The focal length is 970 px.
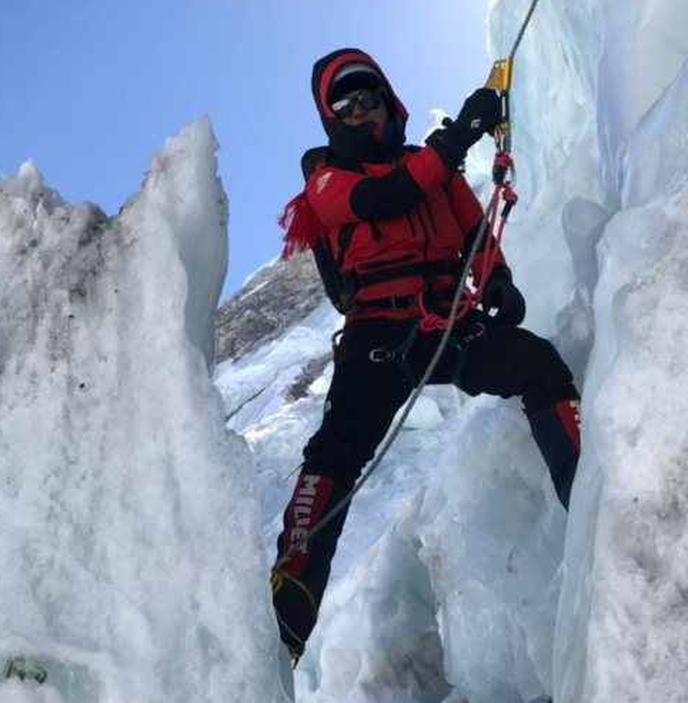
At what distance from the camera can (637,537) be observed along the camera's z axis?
6.61 feet

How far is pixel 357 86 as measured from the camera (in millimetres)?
3605

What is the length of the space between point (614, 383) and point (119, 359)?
111 cm

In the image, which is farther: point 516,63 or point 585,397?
point 516,63

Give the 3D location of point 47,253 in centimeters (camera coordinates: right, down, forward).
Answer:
(-68, -23, 227)

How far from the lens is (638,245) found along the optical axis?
2.48 m

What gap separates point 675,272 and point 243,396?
50.4ft

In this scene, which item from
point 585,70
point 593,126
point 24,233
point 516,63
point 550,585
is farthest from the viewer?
point 516,63

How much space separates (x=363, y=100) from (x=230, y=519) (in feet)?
6.67

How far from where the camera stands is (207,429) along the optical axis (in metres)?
2.09

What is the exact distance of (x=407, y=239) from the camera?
3.34 m

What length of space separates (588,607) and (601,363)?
66cm

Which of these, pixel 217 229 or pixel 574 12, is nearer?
pixel 217 229

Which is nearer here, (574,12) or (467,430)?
(467,430)

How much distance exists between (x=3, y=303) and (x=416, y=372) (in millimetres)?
1461

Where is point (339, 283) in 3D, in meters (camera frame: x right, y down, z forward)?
(-0.02, -0.25, 3.52)

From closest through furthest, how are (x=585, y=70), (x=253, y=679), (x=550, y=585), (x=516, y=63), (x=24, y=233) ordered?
1. (x=253, y=679)
2. (x=24, y=233)
3. (x=550, y=585)
4. (x=585, y=70)
5. (x=516, y=63)

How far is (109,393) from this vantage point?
7.06 ft

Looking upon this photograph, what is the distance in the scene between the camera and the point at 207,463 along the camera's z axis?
2.08 meters

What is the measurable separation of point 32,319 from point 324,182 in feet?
4.60

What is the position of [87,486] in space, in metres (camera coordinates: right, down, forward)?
(-0.54, 0.28, 2.10)

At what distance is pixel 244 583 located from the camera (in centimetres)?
200

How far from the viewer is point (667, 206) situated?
7.90ft
